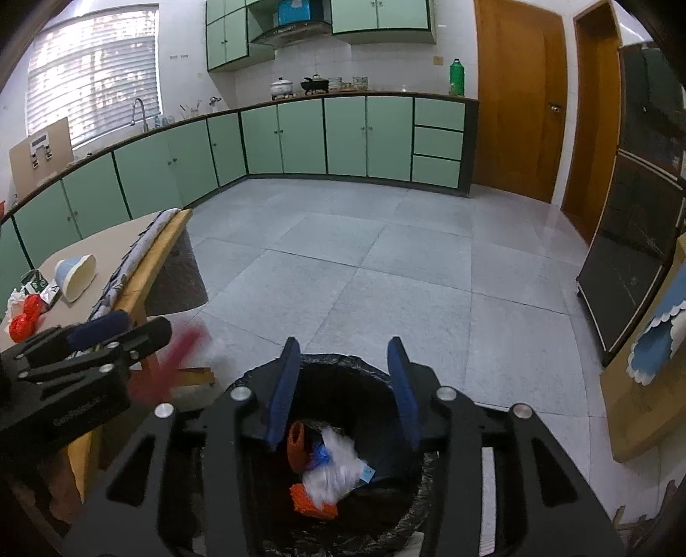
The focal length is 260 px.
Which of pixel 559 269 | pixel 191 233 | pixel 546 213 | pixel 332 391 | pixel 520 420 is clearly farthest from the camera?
pixel 546 213

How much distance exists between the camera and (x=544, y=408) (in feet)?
1.75

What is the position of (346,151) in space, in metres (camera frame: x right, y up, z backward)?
(0.006, 1.037, -1.946)

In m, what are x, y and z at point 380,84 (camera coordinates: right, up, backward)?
(0.325, 1.794, -1.905)

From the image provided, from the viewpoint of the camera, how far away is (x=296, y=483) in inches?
16.13

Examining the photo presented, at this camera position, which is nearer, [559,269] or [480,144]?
[559,269]

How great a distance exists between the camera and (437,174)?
1.78m

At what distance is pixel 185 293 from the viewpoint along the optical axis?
58.8 centimetres

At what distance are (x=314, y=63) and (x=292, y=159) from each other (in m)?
1.11

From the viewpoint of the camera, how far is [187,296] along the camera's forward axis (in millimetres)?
596

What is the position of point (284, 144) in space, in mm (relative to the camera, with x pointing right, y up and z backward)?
(-552, 1215, -2095)

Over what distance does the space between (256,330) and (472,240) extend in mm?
1147

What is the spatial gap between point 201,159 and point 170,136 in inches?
15.49

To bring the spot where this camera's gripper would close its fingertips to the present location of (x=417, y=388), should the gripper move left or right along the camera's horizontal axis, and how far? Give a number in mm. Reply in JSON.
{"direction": "right", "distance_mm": 25}

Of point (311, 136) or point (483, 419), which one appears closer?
point (483, 419)

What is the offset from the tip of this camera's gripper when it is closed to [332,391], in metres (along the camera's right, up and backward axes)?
(-0.024, -0.153, -0.287)

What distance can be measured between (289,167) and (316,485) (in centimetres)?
237.5

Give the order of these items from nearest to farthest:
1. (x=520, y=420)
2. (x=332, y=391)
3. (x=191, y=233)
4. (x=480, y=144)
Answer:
(x=520, y=420) → (x=332, y=391) → (x=191, y=233) → (x=480, y=144)

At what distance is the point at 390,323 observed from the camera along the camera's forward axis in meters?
0.86

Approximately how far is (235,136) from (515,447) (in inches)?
108.14

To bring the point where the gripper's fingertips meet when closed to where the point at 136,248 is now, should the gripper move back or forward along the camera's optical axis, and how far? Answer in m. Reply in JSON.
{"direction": "forward", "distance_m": 0.181}

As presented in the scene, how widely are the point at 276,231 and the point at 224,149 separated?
1.35 metres

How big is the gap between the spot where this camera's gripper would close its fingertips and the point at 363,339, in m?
0.70

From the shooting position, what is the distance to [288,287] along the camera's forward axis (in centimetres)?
102.6

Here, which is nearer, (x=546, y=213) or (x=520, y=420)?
(x=520, y=420)

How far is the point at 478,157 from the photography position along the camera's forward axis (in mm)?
1985

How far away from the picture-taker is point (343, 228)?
1415 mm
